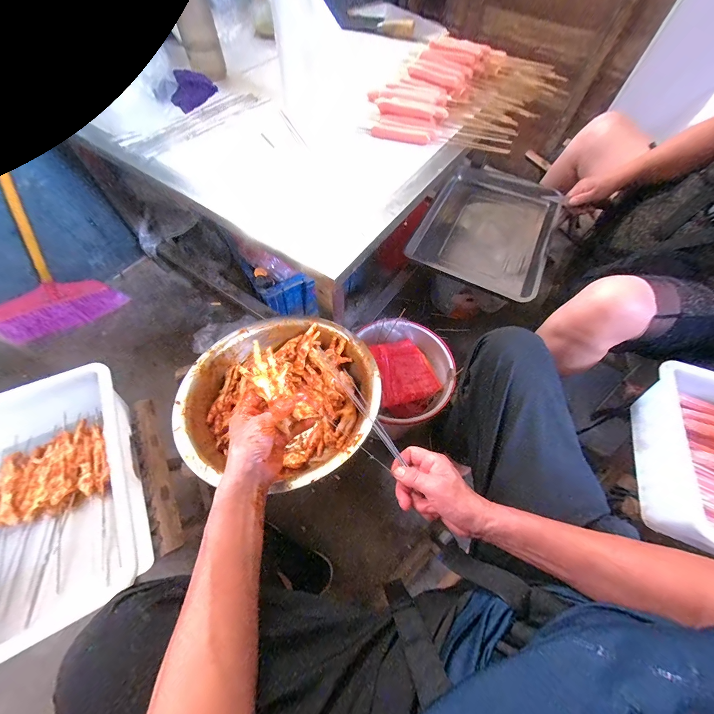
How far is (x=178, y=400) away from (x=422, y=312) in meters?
0.77

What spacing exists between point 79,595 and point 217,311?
74.1 cm

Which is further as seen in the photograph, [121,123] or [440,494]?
[121,123]

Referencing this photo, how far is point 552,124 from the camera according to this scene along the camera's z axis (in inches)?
43.80

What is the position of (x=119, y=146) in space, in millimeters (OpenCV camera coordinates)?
(-425, -377, 539)

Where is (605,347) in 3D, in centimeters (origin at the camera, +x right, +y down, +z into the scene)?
(43.1, -1.7, 52.3)

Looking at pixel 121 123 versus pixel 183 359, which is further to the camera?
pixel 183 359

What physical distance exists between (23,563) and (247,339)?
18.14 inches

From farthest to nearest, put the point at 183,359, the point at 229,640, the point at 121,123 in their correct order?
the point at 183,359 > the point at 121,123 > the point at 229,640

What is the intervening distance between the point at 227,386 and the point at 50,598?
372 millimetres

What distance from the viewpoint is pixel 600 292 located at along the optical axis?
1.617 ft

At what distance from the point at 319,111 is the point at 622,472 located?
37.87 inches

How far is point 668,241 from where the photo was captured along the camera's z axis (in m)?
0.60

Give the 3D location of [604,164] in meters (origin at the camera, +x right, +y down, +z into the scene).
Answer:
(0.683, -0.532, 0.833)

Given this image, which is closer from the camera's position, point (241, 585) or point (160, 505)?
point (241, 585)

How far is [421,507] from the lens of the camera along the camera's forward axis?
388 mm

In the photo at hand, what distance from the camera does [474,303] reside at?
91.3 cm

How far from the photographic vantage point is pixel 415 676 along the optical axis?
0.951 feet

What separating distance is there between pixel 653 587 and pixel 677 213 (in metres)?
0.69

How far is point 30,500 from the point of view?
483 mm

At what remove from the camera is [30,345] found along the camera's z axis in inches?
33.95

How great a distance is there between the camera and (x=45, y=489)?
485 millimetres

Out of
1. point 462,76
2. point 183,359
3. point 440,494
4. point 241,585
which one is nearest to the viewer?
point 241,585
